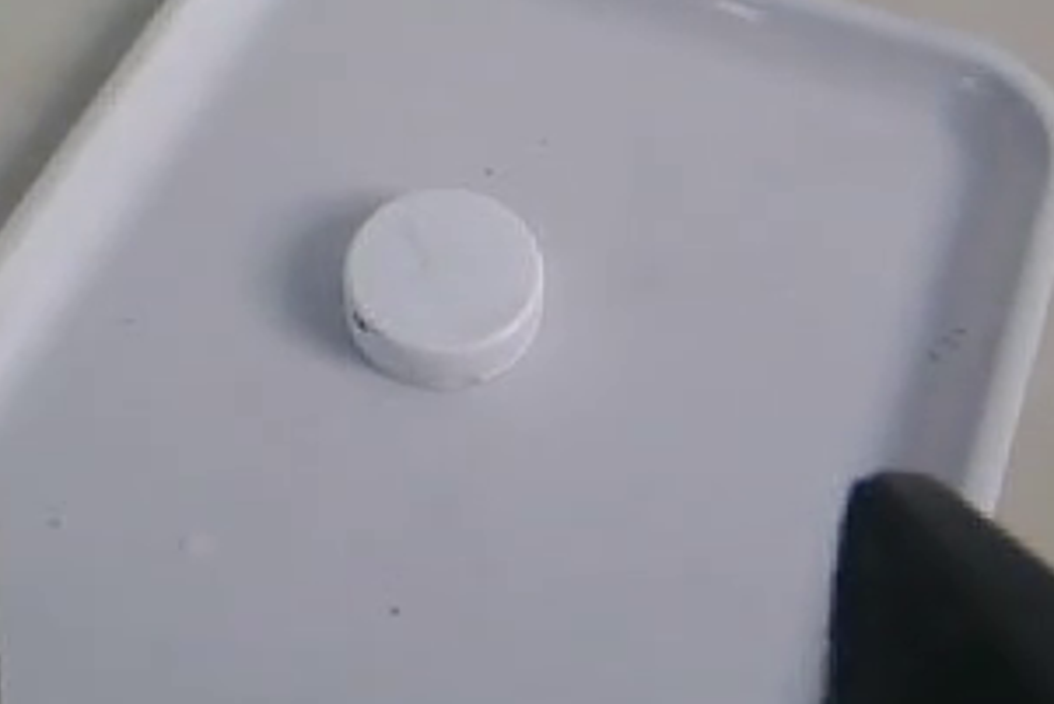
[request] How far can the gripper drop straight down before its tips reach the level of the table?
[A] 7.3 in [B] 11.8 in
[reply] A
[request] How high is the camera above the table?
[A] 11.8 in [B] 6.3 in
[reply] A
